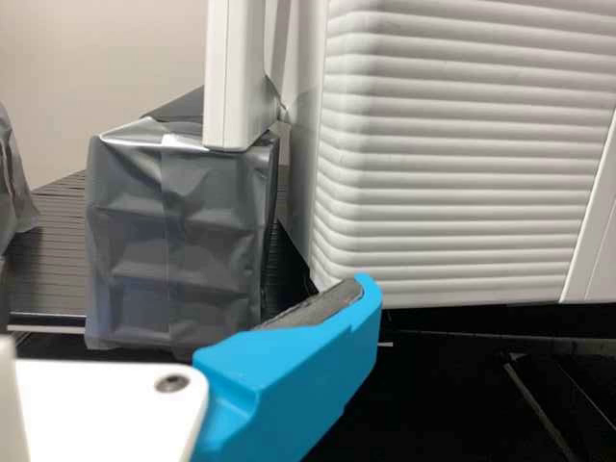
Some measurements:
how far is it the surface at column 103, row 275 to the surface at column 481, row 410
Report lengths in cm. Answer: About 33.3 cm, straight-line.
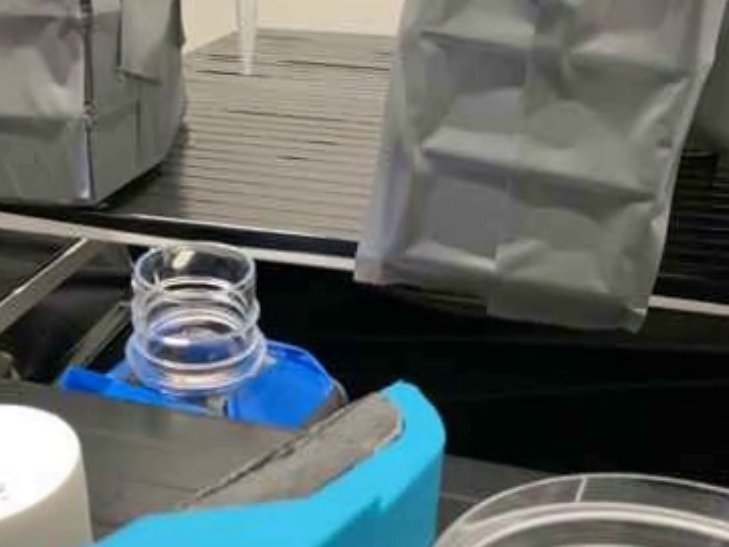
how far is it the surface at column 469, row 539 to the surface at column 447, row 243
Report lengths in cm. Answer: About 14.4 cm, straight-line.
